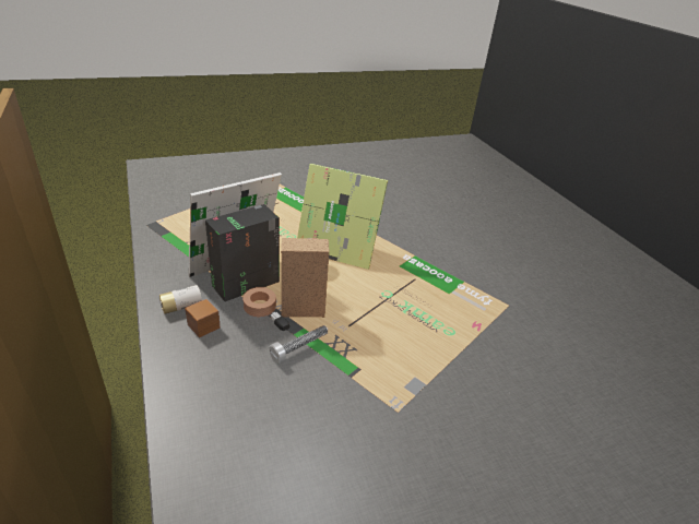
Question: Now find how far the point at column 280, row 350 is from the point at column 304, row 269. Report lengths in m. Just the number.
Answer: 0.132

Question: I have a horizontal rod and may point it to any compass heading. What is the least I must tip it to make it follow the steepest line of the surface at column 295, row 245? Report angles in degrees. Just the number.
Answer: 1

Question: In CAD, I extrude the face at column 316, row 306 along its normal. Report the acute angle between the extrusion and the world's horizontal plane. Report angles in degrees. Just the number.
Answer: 0

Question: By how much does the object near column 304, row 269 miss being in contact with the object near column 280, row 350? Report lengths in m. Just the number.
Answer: 0.039

